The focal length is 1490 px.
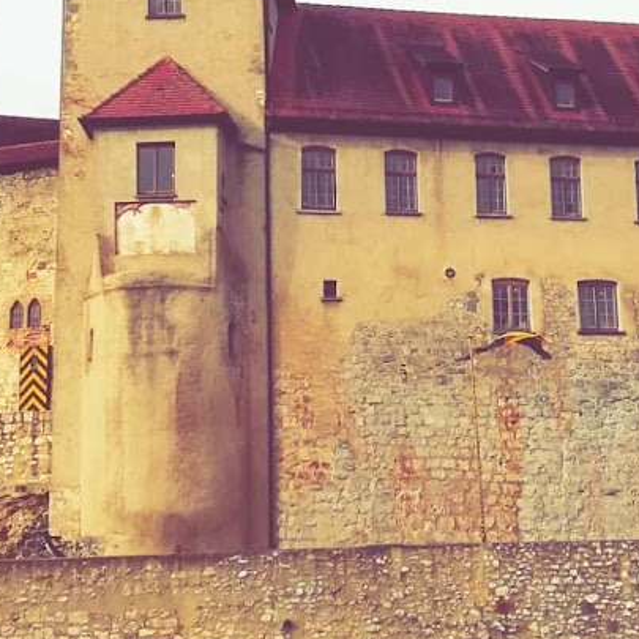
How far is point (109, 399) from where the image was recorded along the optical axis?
3038 centimetres

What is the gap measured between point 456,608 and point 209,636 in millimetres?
4519

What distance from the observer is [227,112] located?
105ft

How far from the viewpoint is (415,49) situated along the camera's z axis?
119 feet

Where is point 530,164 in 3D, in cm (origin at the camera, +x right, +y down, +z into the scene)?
(483, -353, 3379)

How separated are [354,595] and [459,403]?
6571 mm

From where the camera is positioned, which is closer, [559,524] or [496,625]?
[496,625]

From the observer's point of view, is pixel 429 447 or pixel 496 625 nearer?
pixel 496 625

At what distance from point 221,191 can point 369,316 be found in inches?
164

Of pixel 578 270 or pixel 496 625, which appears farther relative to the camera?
pixel 578 270

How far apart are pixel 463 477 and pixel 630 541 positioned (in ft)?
16.5

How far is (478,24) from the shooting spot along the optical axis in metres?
37.7

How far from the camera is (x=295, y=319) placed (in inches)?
1269

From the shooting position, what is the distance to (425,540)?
31578 mm

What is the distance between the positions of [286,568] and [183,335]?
18.6 feet

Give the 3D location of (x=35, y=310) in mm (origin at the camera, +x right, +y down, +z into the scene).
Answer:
(-6263, -207, 33636)

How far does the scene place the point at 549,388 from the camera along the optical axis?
107 ft

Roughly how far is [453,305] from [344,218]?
306cm

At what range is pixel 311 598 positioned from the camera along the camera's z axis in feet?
89.0

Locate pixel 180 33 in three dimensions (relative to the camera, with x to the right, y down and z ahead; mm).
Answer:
(-3054, -6338, 33475)

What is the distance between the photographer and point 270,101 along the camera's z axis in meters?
33.1
